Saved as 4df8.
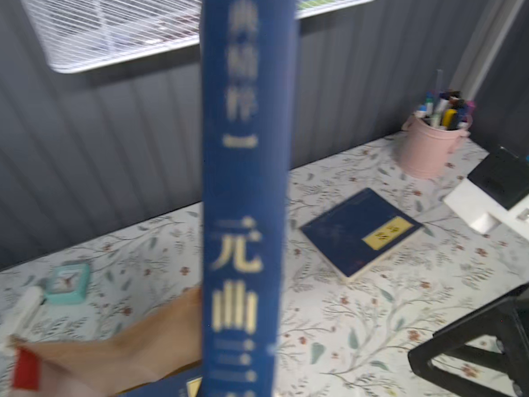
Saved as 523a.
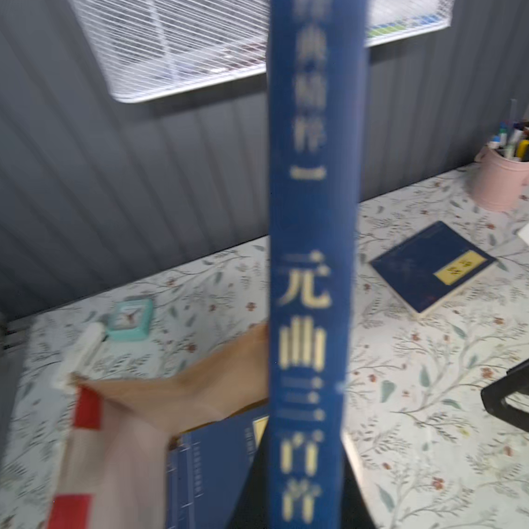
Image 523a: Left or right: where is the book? Right.
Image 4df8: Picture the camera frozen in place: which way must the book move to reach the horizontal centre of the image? Left.
